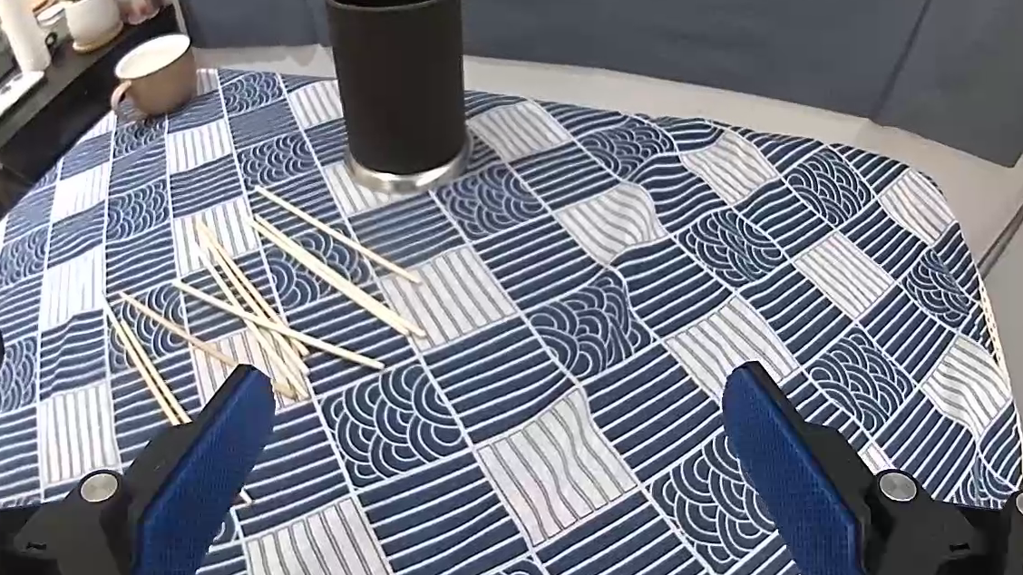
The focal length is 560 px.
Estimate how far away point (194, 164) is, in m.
0.510
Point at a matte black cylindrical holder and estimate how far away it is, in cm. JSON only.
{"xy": [394, 21], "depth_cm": 38.1}
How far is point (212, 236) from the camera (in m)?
0.431
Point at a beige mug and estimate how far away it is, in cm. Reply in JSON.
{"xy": [157, 74], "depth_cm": 53.6}
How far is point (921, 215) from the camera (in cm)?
42.6
